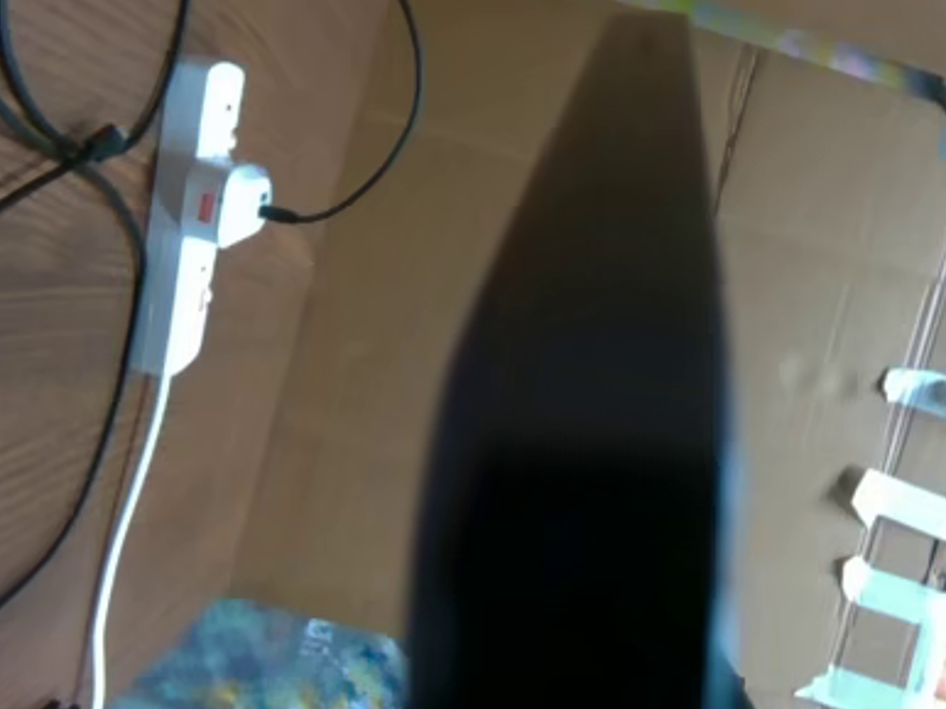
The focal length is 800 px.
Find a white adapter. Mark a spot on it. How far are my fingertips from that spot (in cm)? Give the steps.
Where the fingertips would meet: pixel (538, 617), depth ≈ 9.5 cm
White adapter: pixel (209, 190), depth ≈ 47.2 cm
Ahead = object depth - fingertip depth = 47.2 - 9.5 = 37.7 cm
Right of the fingertips ≈ -20.0 cm
Down from the fingertips ≈ -12.0 cm
Total distance = √(ahead² + right² + down²) = √(37.7² + (-20.0)² + (-12.0)²) = 44.3 cm
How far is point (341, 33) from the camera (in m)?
0.783
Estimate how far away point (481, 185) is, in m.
0.954
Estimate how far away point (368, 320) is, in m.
0.954
